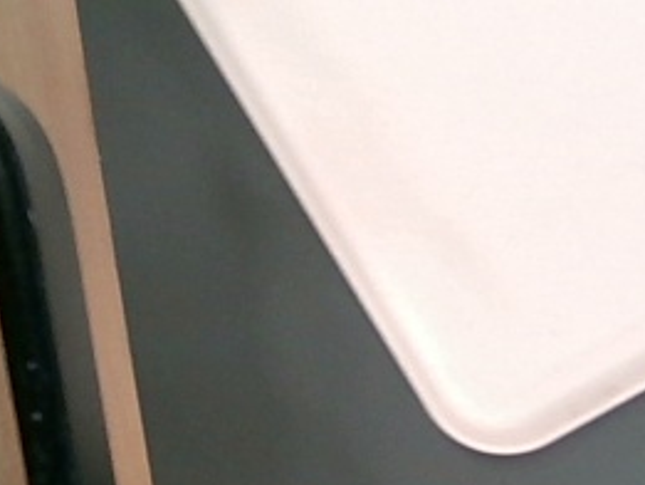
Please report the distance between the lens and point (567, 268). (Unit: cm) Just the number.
38.0
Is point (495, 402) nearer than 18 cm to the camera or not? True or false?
False.
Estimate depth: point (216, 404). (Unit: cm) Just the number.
41.5
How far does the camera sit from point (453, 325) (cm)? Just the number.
39.1
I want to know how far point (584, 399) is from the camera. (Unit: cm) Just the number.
38.4
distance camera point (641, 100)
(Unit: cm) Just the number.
36.9
